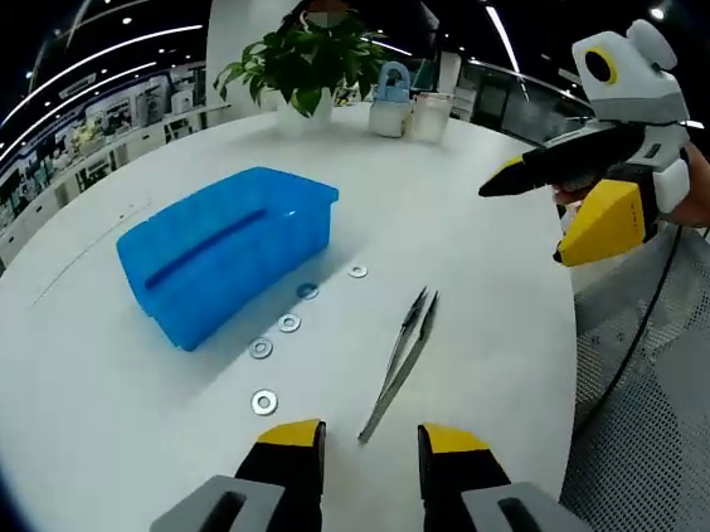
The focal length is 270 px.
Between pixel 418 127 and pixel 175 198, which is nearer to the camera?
pixel 175 198

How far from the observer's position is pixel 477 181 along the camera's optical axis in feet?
1.391

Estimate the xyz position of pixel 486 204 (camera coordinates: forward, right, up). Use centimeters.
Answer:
(35.0, 19.1, 9.5)

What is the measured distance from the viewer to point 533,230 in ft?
1.013

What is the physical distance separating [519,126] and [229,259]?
19.945ft

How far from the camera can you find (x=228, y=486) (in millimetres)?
50

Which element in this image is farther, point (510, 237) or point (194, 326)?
point (510, 237)

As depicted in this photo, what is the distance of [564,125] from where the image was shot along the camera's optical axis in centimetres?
359.9

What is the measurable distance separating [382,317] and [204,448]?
0.480 ft

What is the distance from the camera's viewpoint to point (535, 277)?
0.754 ft

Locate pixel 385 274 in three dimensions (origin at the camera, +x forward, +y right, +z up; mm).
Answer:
(219, 26, -7)

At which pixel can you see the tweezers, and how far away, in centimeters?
(402, 361), 15.7 centimeters

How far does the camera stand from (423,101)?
0.521 m

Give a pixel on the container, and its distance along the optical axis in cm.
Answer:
(220, 271), 15.0 cm

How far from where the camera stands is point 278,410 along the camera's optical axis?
129mm

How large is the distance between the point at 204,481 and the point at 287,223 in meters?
0.175

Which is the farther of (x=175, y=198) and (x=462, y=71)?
(x=462, y=71)

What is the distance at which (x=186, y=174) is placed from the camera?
0.418 metres

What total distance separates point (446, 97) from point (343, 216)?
460 millimetres
